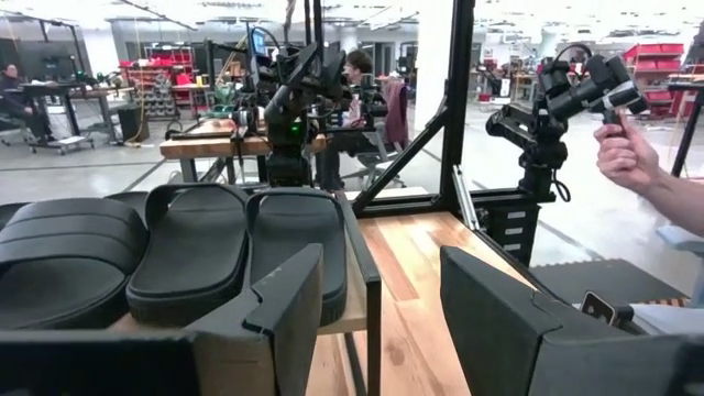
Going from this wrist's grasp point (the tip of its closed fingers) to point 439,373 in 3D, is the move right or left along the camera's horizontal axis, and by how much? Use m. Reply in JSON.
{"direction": "right", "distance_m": 0.086}

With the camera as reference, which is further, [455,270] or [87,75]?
[87,75]

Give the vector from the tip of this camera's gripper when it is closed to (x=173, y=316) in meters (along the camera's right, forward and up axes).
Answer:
(-0.136, 0.137, -0.061)

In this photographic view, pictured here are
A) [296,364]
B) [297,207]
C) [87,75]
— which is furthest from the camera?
[87,75]

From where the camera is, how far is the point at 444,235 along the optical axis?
719 millimetres

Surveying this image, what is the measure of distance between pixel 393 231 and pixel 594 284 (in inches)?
73.46

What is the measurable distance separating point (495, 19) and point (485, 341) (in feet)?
17.126

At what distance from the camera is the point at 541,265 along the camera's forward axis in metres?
2.247

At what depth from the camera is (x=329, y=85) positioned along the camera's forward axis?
597 mm

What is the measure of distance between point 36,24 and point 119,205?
241.58 inches

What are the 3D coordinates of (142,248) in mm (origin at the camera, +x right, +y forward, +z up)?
(-185, 309, -41)

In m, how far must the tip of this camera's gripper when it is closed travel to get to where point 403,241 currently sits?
0.601

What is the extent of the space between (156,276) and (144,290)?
0.021 meters

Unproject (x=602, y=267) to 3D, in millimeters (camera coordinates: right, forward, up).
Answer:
(1535, 2182, -413)

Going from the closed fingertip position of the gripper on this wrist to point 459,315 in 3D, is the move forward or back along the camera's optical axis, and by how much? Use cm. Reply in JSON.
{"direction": "back", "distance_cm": 2.0}

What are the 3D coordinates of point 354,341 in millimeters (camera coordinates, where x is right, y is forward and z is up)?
(1, 447, -177)

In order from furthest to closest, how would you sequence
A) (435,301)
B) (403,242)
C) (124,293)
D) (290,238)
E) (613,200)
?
(613,200), (403,242), (435,301), (290,238), (124,293)

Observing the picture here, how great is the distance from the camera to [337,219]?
35.8 cm

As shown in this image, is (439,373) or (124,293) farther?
(439,373)

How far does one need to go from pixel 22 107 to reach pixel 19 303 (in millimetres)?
6129

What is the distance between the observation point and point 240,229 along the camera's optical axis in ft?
1.142

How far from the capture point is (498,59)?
4575 mm

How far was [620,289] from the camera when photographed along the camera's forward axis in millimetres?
1960

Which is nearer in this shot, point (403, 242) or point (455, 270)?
point (455, 270)

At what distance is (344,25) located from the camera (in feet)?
14.357

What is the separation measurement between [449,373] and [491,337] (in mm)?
372

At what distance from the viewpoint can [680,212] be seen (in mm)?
588
